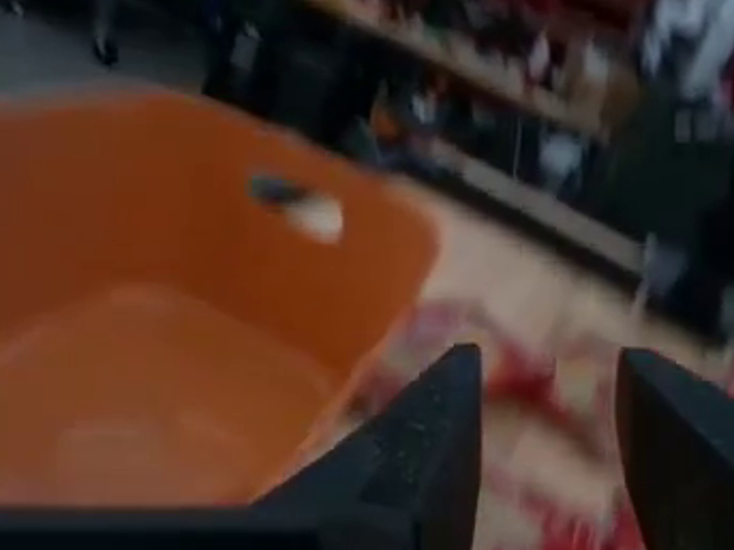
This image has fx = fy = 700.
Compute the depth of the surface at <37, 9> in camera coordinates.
Somewhere near 287.4 cm.
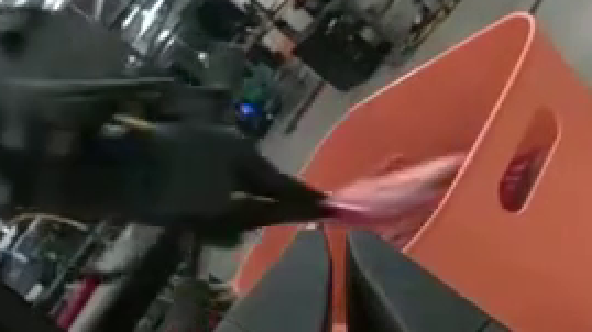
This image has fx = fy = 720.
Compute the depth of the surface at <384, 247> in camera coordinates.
Somewhere near 9.9 cm.
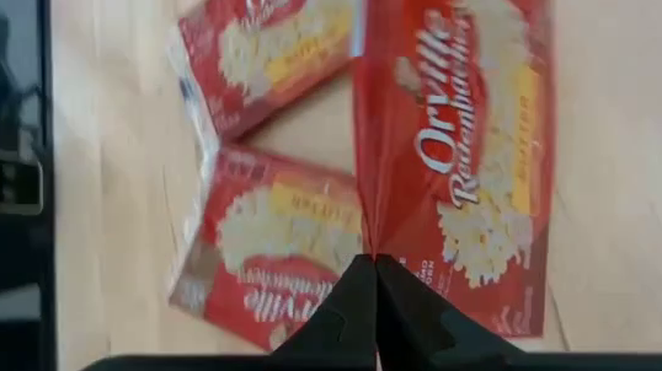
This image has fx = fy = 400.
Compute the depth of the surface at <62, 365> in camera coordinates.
Somewhere near 28.4 cm.
